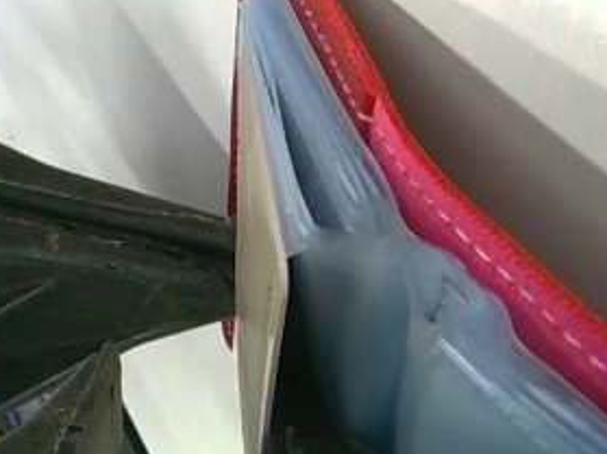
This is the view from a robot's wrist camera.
What depth does the camera see the spot at (x=301, y=283) at (meters)?
about 0.110 m
How far away from the viewer does the spot at (x=442, y=216) sit (meters)?
about 0.096 m
Need depth of the spot at (x=29, y=185) from the camera. Answer in meters.
about 0.159 m
Please report the distance between the lens and the spot at (x=562, y=250). Answer in meters.
about 0.100 m
Say the depth of the spot at (x=40, y=196). Answer in meters.
about 0.159 m
